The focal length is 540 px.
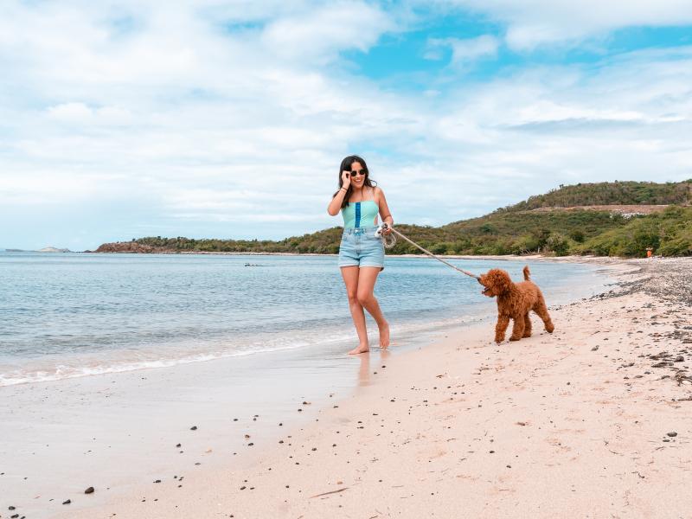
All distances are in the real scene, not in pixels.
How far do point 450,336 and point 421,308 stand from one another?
6491 millimetres

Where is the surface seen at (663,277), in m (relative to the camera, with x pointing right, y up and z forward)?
(10.75, -0.60, 18.19)

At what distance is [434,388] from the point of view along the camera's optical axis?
5.02m

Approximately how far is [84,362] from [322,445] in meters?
5.65

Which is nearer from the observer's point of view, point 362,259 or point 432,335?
point 362,259

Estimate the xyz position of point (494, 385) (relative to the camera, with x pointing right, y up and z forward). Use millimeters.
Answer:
(1310, -1111, 4750)

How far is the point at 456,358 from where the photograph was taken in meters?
6.62

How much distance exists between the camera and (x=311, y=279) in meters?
34.2

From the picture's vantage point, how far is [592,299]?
1338 centimetres

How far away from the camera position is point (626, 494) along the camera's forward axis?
2.41 metres

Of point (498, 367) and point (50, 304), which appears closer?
point (498, 367)

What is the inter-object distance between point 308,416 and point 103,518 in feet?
6.37

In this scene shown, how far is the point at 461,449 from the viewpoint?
3.19 m

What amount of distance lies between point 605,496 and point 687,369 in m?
2.44

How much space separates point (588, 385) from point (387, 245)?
3.65m

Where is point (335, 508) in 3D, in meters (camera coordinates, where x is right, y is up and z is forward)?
(-0.05, -1.21, 2.62)

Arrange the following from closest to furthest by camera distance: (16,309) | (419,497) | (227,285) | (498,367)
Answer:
(419,497) → (498,367) → (16,309) → (227,285)

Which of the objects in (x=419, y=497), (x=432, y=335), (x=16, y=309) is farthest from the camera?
(x=16, y=309)

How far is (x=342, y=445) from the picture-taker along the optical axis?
361 centimetres

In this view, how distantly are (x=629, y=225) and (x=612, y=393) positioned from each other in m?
58.2

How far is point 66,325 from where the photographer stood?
1234 centimetres

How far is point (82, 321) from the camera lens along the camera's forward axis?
1326cm
